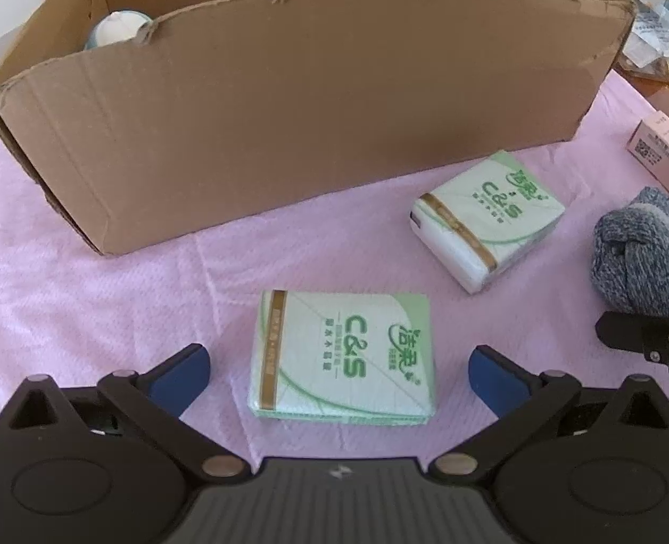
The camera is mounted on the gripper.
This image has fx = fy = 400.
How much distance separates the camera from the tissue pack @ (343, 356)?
around 13.0 cm

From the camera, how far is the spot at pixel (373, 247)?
around 17.4 cm

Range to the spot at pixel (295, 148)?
around 15.1 cm

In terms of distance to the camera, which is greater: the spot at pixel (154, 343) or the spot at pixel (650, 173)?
the spot at pixel (650, 173)

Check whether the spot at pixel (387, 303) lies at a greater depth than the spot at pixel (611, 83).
no

